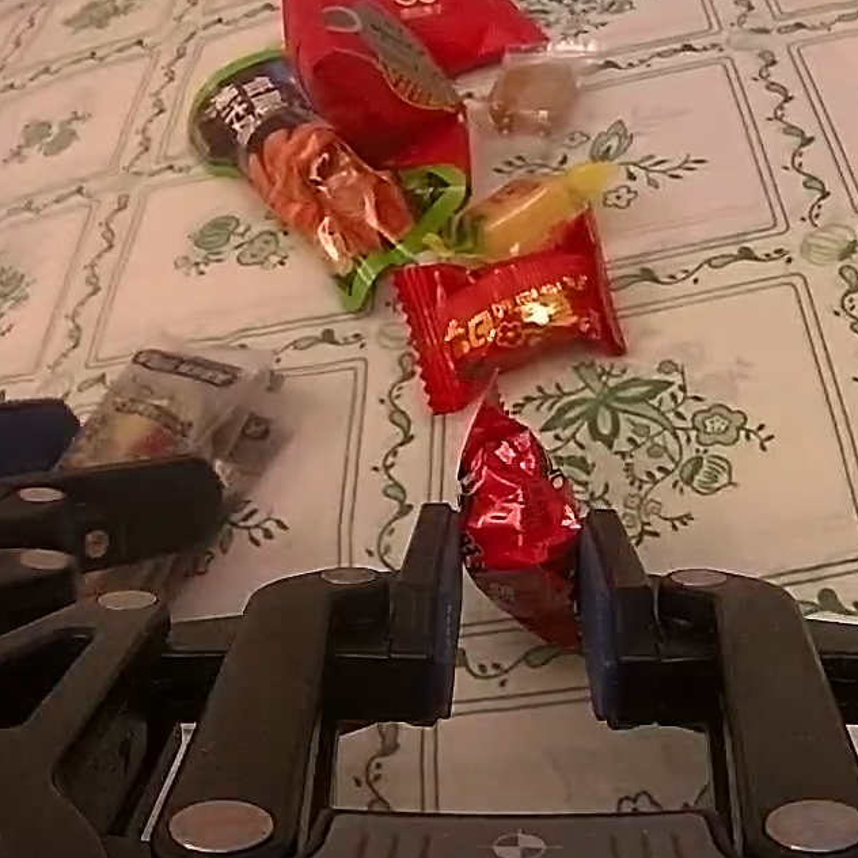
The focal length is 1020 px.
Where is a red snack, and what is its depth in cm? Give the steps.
Location: (478, 322)
Edge pixels: (413, 343), (606, 286)
Apparent size = sqrt((606 - 413)**2 + (343 - 286)**2) = 201 px
Actual size ~ 4.3 cm
Depth = focal length * actual size / apparent size = 1020 * 4.3 / 201 = 21.8 cm
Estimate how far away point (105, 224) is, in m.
0.30
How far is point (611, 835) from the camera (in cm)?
5.7
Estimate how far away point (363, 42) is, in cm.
23.4
